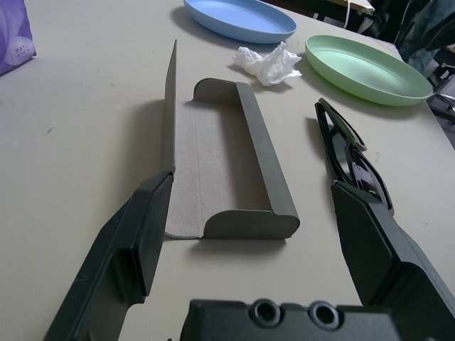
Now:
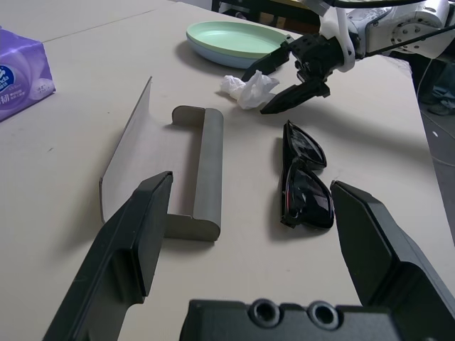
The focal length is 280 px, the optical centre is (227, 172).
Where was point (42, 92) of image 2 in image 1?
[20, 56]
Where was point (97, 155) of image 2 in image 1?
[114, 138]
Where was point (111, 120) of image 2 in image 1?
[118, 94]
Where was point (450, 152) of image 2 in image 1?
hidden
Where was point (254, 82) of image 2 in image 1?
[278, 55]
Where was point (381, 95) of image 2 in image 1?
[384, 76]
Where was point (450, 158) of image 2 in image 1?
hidden
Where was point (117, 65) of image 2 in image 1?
[106, 29]
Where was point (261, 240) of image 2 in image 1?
[331, 234]
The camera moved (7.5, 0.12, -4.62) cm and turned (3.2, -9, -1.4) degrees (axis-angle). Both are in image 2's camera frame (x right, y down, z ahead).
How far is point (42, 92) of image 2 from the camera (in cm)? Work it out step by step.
Match in image 1: (20, 56)
Lens distortion: small
Without the rotation = (20, 56) rotated by (-3.2, 9, 1.4) degrees = (87, 80)
Parallax in x = 87 - 42 = 45 px
Pixels from centre = 87 - 227 = -140 px
Depth = (focal length × move right - pixels from centre × move ahead) / parallax = (280 × 7.5 - (-140) × (-4.62)) / 45 = (2100 - 646.8) / 45 = 1453.2 / 45 = 32.3 cm
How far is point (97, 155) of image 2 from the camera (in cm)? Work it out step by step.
Match in image 1: (114, 138)
Lens distortion: small
Without the rotation = (114, 138) rotated by (-3.2, 9, 1.4) degrees = (164, 153)
Parallax in x = 164 - 97 = 67 px
Pixels from centre = 164 - 227 = -63 px
Depth = (focal length × move right - pixels from centre × move ahead) / parallax = (280 × 7.5 - (-63) × (-4.62)) / 67 = (2100 - 291.06) / 67 = 1808.94 / 67 = 27.0 cm
